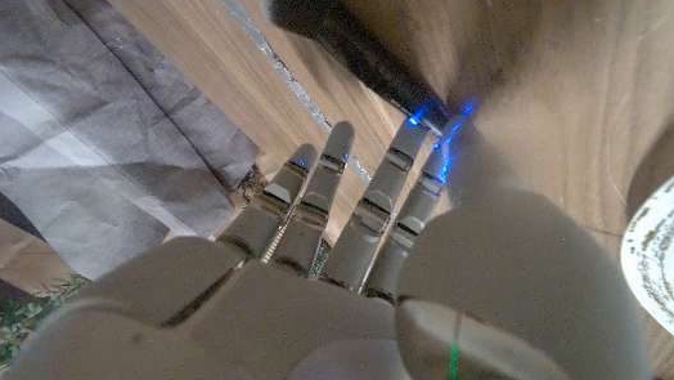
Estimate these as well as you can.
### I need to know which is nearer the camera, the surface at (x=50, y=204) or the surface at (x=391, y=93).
The surface at (x=391, y=93)

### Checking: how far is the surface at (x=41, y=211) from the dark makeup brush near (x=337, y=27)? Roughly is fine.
17 in

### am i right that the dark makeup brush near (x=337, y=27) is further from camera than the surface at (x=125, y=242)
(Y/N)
N

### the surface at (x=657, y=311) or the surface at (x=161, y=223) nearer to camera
The surface at (x=657, y=311)

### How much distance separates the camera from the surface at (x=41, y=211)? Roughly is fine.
14 in

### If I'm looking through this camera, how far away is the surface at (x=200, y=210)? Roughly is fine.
17 in

